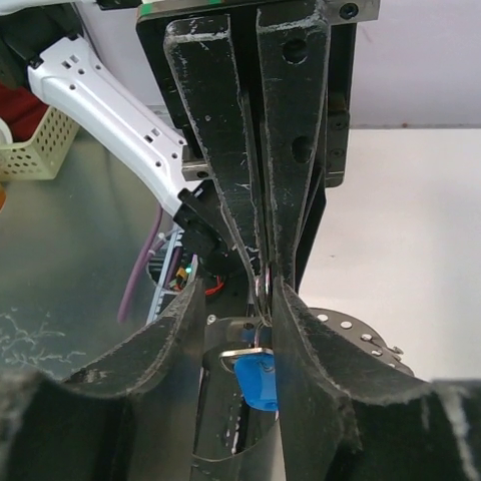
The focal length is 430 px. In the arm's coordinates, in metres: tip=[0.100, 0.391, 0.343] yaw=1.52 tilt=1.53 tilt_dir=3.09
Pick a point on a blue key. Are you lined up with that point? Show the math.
Blue key: at (255, 365)
Where the gripper would land if it went straight down: (288, 462)
Gap right in the picture ≈ 0.003 m
Gap up in the picture ≈ -0.015 m, after correcting for the viewing angle (in raw pixels, the point is above the landing spot)
Picture right, in the arm's axes = (cos(yaw), sin(yaw)) = (cos(1.52), sin(1.52)) = (0.051, 0.999)
Picture up, in the arm's axes = (-sin(yaw), cos(yaw)) = (-0.999, 0.051)
Move = gap right × picture right + gap up × picture up = 0.003 × (0.051, 0.999) + (-0.015) × (-0.999, 0.051) = (0.015, 0.002) m
Goal = tip + move = (0.100, 0.391) + (0.015, 0.002) = (0.115, 0.393) m
Length of the move = √(0.015² + 0.002²) = 0.015 m
Lined up (within 0.02 m)? 0.015 < 0.02, so yes
